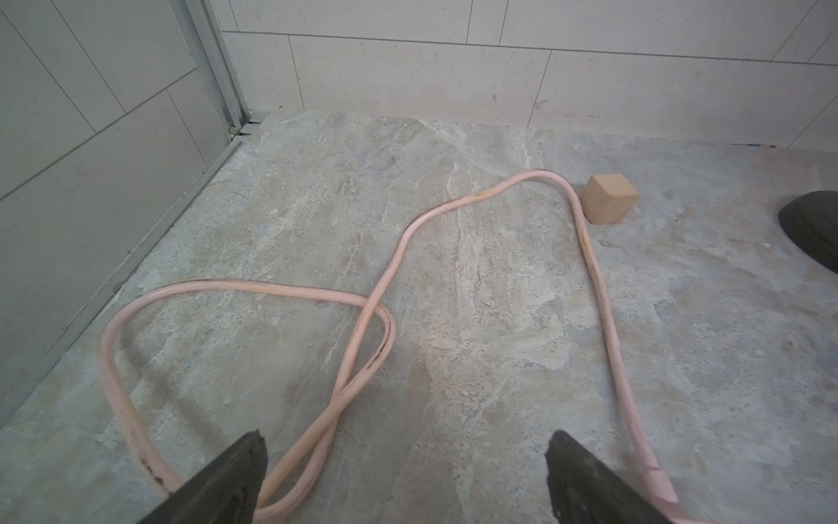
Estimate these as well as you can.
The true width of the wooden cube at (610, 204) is 1.6 inches.
